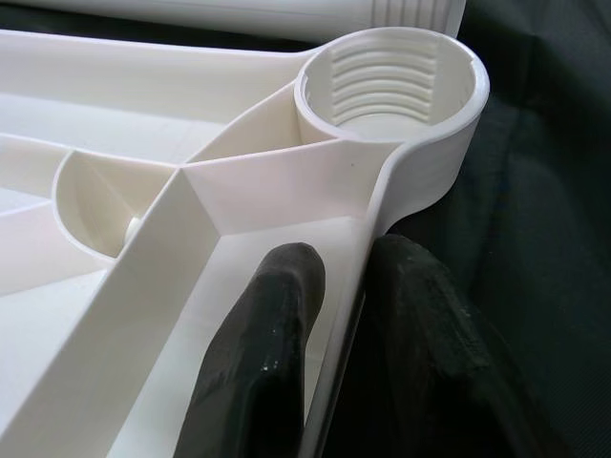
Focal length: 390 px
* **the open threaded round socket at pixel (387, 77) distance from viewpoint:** 5in
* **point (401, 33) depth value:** 5in
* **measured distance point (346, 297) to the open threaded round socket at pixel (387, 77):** 3in
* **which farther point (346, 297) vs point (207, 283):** point (207, 283)
